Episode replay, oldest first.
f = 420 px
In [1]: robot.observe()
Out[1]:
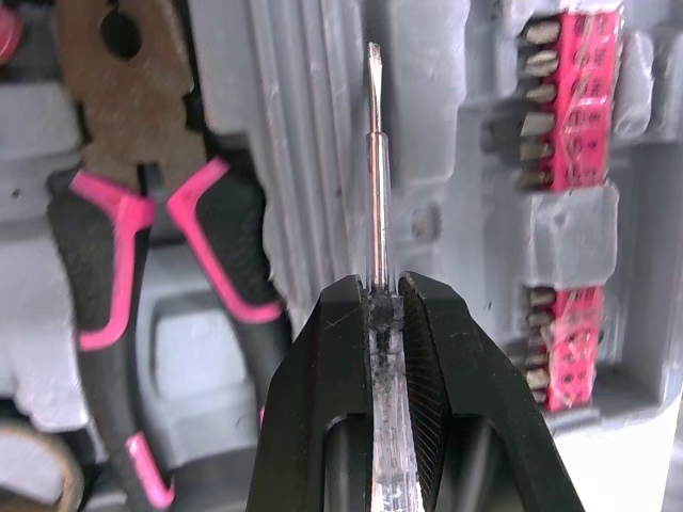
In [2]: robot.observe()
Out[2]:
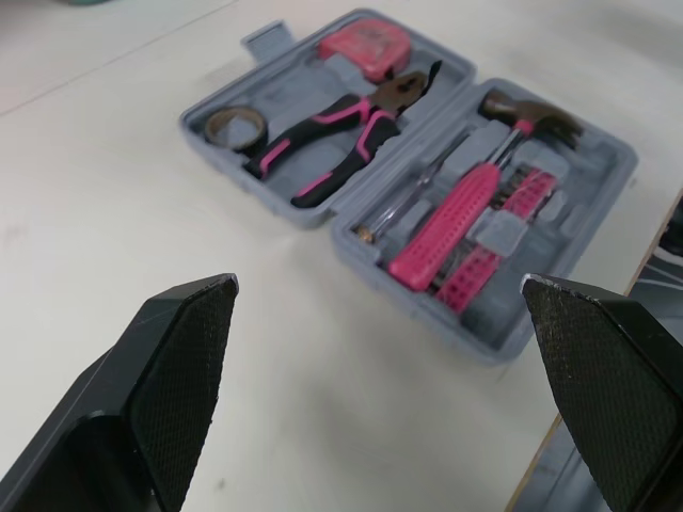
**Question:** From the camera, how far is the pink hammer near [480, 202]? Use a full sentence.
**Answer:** The pink hammer near [480, 202] sits 25.6 centimetres from the camera.

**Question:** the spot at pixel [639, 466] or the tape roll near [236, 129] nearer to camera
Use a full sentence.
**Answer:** Between the tape roll near [236, 129] and the spot at pixel [639, 466], the nearer to the camera turns out to be the spot at pixel [639, 466].

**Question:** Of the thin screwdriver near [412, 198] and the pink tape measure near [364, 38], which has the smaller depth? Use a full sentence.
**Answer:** Between the thin screwdriver near [412, 198] and the pink tape measure near [364, 38], the one that comes first in depth is the thin screwdriver.

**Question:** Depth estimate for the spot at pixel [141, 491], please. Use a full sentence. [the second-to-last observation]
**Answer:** Looking through the camera, the spot at pixel [141, 491] is about 11.8 centimetres away.

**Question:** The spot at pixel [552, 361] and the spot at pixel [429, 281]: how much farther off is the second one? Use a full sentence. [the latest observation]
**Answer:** From the viewpoint, the spot at pixel [429, 281] is farther than the spot at pixel [552, 361] by approximately 13.7 centimetres.

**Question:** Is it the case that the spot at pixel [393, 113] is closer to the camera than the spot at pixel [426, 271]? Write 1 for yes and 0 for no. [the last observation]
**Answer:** 0

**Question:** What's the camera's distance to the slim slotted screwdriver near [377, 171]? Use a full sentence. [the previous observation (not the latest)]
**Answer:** The depth of the slim slotted screwdriver near [377, 171] is 10.2 centimetres.

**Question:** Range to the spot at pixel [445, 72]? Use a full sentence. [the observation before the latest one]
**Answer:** Seen from the camera, the spot at pixel [445, 72] lies at a depth of 10.6 centimetres.

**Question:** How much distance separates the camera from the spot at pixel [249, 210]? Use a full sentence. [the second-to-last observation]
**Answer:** The distance between the camera and the spot at pixel [249, 210] comes out to 10.6 centimetres.

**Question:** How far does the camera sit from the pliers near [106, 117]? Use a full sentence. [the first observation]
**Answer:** The camera is separated from the pliers near [106, 117] by 9.4 centimetres.

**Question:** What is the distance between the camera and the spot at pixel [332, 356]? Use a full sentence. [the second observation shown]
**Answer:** The spot at pixel [332, 356] lies at roughly 21.5 centimetres from the camera.

